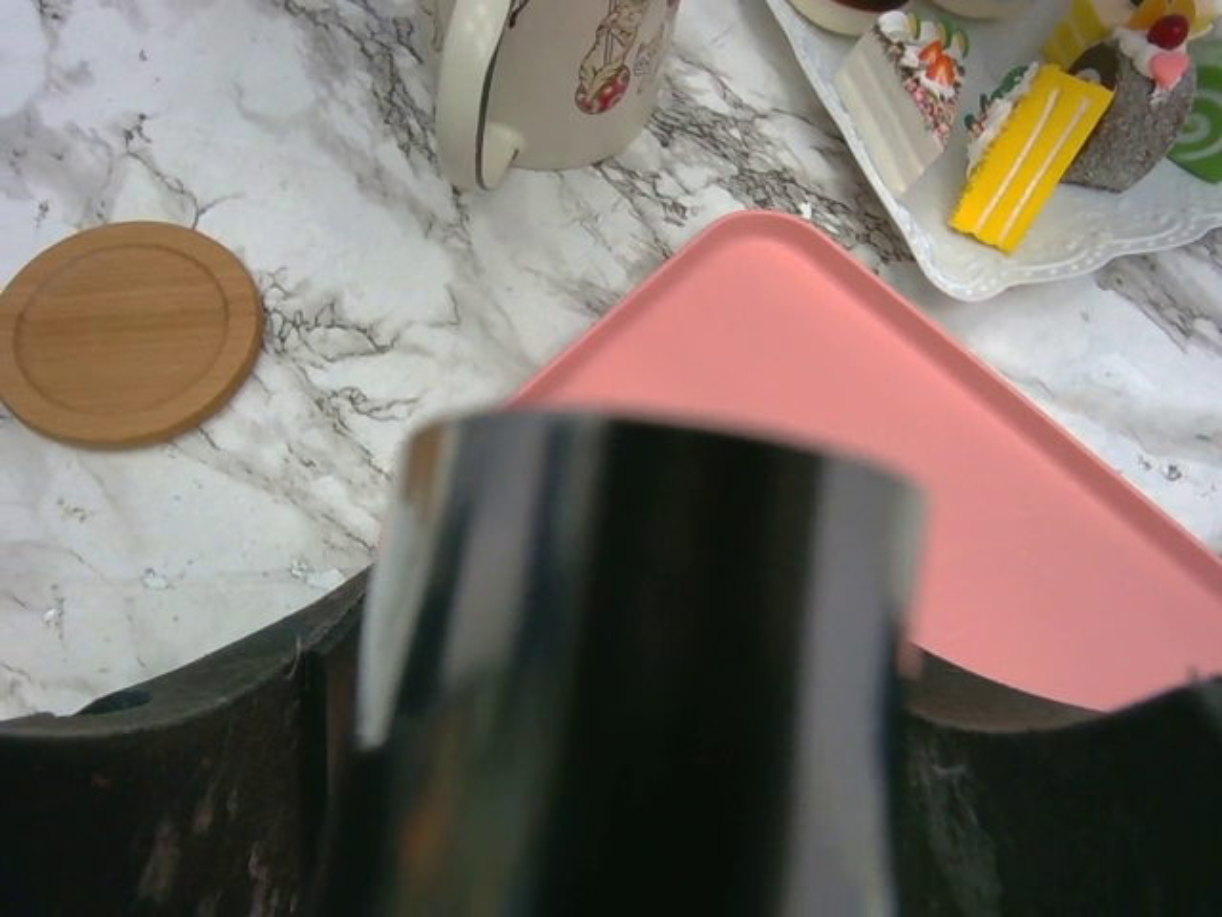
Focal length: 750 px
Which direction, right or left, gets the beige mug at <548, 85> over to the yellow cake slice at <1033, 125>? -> Right
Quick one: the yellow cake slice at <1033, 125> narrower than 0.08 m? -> Yes
